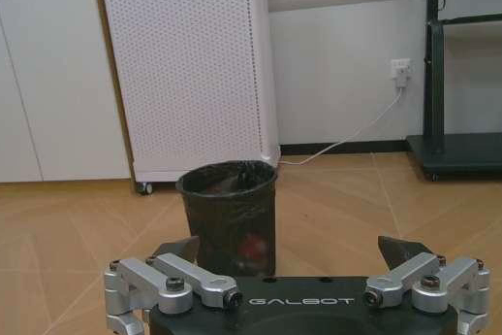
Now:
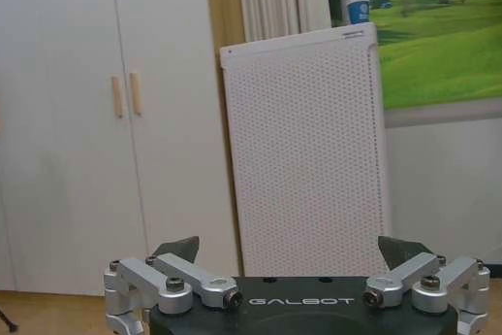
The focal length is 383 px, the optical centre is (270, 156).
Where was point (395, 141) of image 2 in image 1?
[284, 24]
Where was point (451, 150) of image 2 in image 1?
[334, 33]
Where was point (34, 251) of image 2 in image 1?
out of view
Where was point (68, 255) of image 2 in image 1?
out of view
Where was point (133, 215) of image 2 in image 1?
[9, 95]
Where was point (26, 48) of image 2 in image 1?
out of view
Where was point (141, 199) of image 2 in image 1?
[17, 77]
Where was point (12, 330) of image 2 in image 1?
out of view
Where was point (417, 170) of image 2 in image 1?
[304, 54]
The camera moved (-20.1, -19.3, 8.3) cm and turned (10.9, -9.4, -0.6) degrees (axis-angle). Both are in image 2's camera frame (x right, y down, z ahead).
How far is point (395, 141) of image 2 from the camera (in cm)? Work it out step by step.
Match in image 1: (284, 24)
Lens distortion: small
Without the rotation = (284, 24) rotated by (-10.9, 9.4, 0.6) degrees = (347, 100)
Shift in x = 347 - 395 = -48 px
Pixels from centre = 347 - 270 = 77 px
Depth = (focal length * move right - pixels from centre * move ahead) / shift = (383 * (-20.1) - 77 * 8.3) / (-48) = (-7698.3 - 639.1) / (-48) = -8337.4 / (-48) = 173.7 cm
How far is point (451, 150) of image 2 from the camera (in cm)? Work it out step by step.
Match in image 1: (334, 33)
Lens distortion: small
Without the rotation = (334, 33) rotated by (-10.9, 9.4, 0.6) degrees = (398, 107)
Shift in x = 398 - 451 = -53 px
Pixels from centre = 398 - 270 = 128 px
Depth = (focal length * move right - pixels from centre * move ahead) / shift = (383 * (-20.1) - 128 * 8.3) / (-53) = (-7698.3 - 1062.4) / (-53) = -8760.7 / (-53) = 165.3 cm
